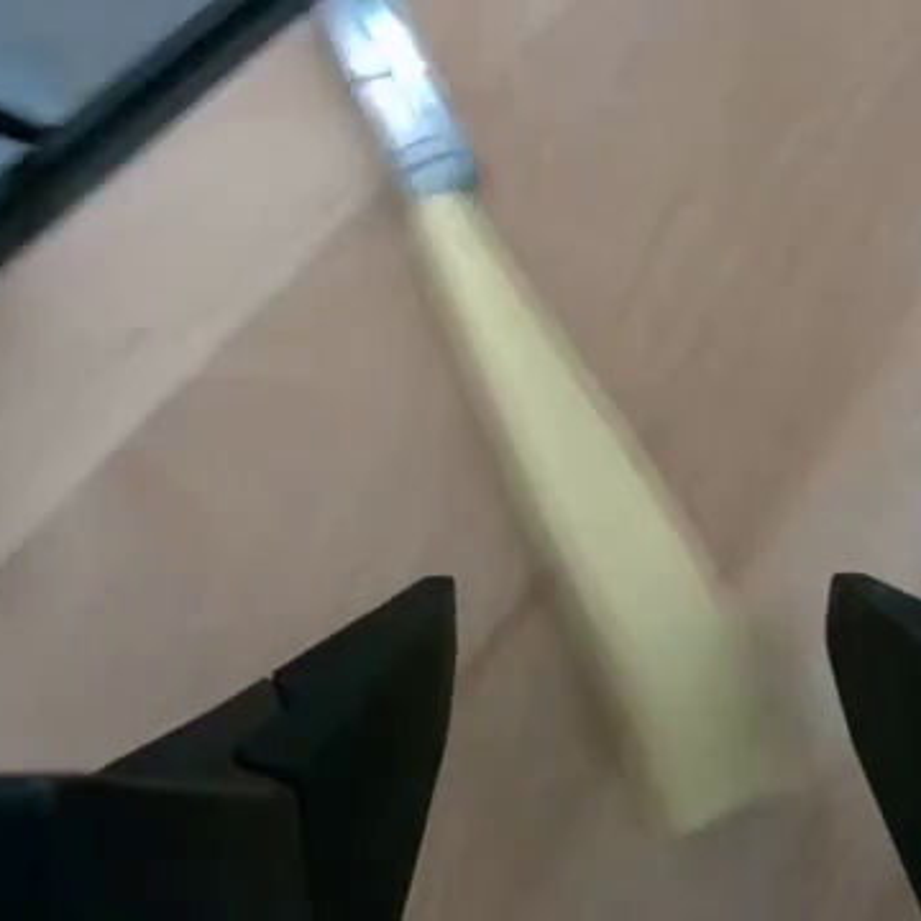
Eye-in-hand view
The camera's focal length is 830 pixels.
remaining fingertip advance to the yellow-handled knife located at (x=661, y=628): 0.7 cm
